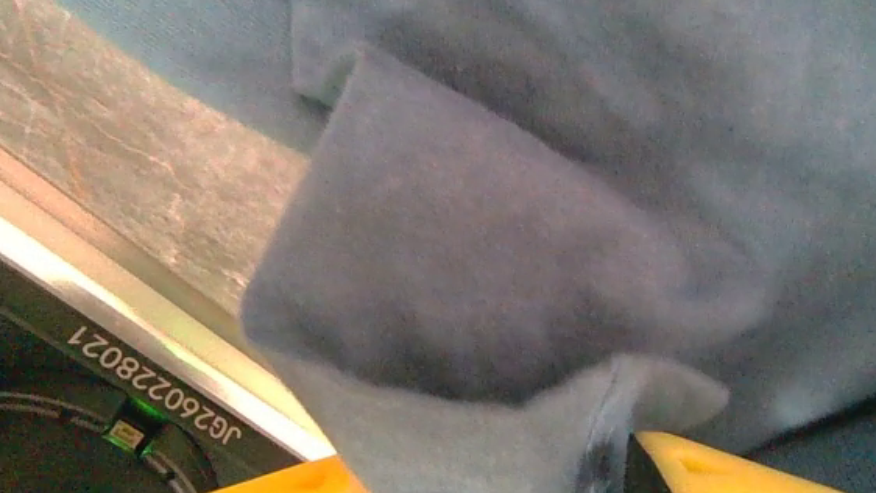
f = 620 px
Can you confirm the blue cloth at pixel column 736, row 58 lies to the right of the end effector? yes
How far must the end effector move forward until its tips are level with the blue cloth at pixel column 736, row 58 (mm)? ~33mm
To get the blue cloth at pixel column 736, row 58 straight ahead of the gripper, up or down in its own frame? up
